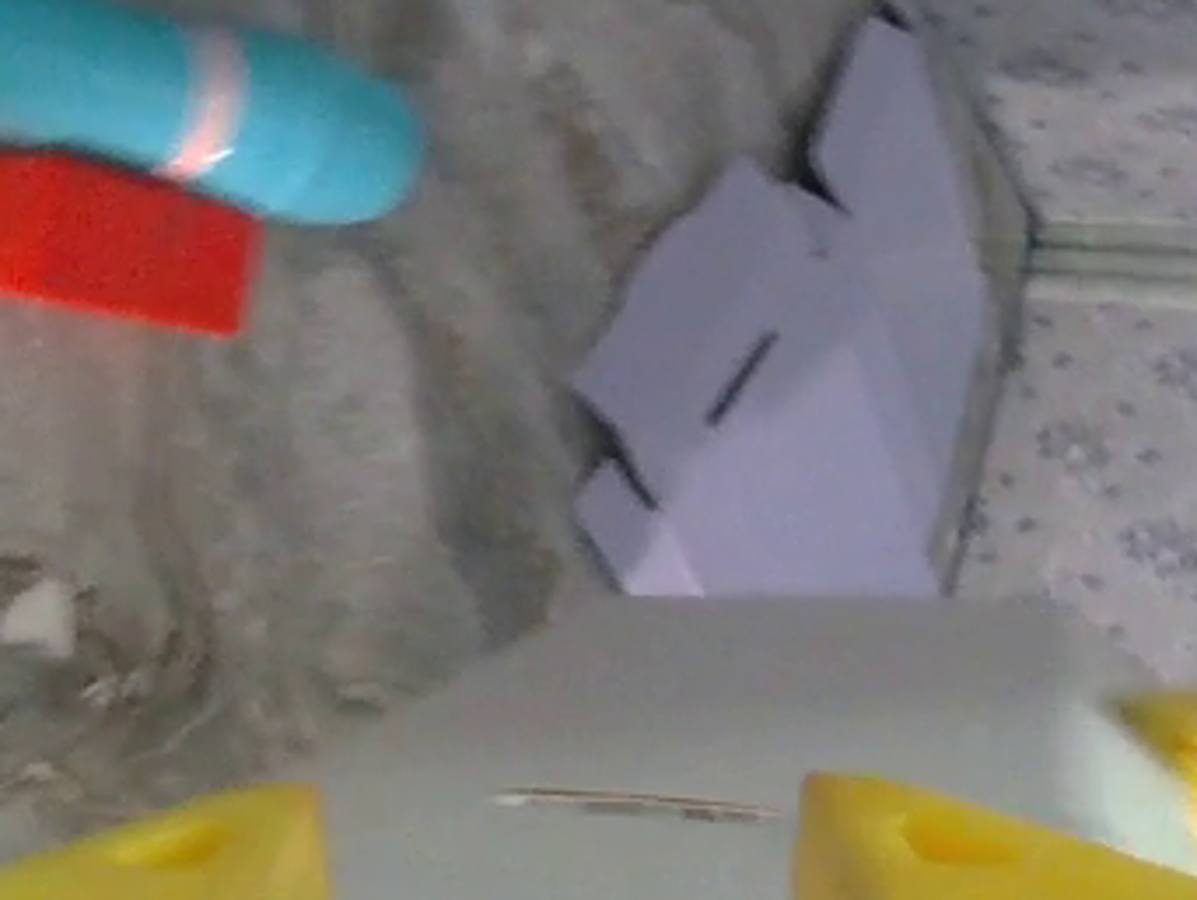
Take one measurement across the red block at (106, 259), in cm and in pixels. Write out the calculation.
Physical size ≈ 3.1 cm
Opposite edges: (97, 310), (123, 168)
Apparent size = √((123 - 97)² + (310 - 168)²) = 144 px
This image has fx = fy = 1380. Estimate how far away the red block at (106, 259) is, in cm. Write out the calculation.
Depth = focal length · physical size / apparent size = 1380 · 3.1 / 144 = 29.7 cm
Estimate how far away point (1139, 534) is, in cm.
84.8
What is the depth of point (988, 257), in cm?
84.6
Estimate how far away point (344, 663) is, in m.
0.406
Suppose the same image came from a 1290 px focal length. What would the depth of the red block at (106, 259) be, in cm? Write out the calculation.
Depth = focal length · physical size / apparent size = 1290 · 3.1 / 144 = 27.8 cm
